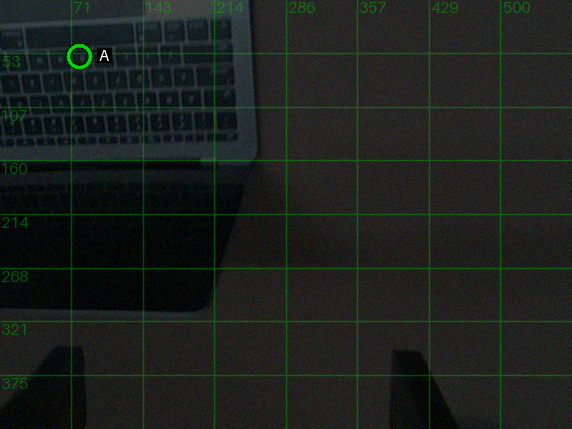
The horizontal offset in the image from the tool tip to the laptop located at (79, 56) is 6.1 in to the left.
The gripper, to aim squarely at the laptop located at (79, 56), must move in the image up.
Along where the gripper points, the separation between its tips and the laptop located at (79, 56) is 13.7 in.
